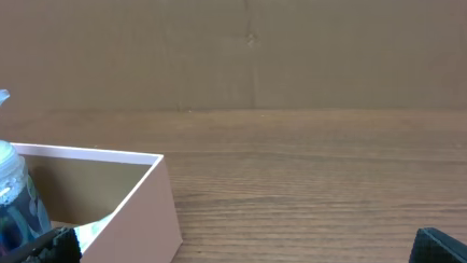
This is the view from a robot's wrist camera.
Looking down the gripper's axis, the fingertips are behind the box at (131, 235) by 134 mm.
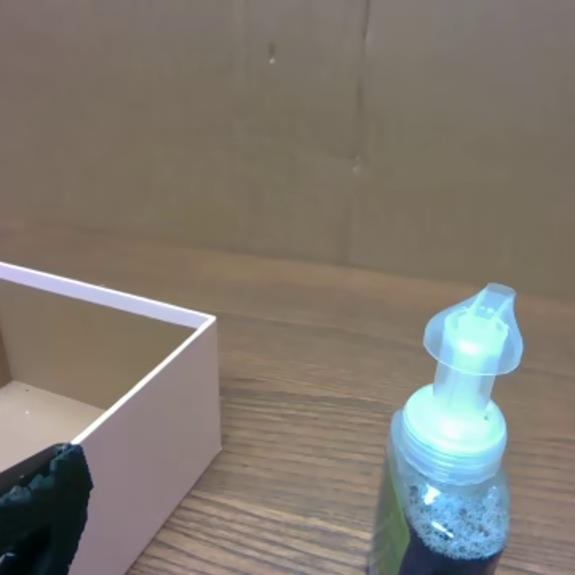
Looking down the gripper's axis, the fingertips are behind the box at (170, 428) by 147 mm.
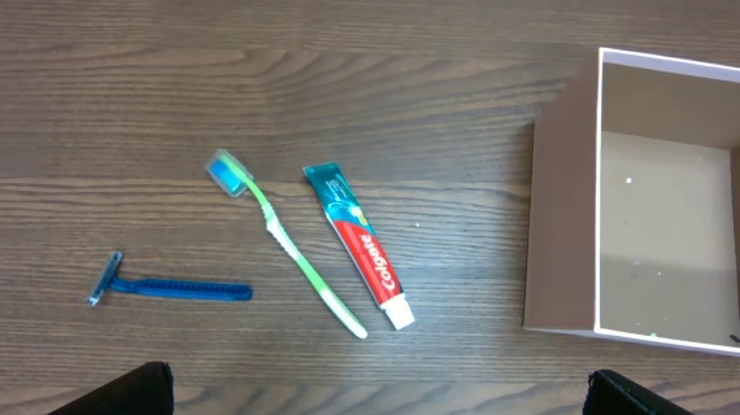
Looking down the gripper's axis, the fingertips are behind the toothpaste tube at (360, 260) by 209 mm.
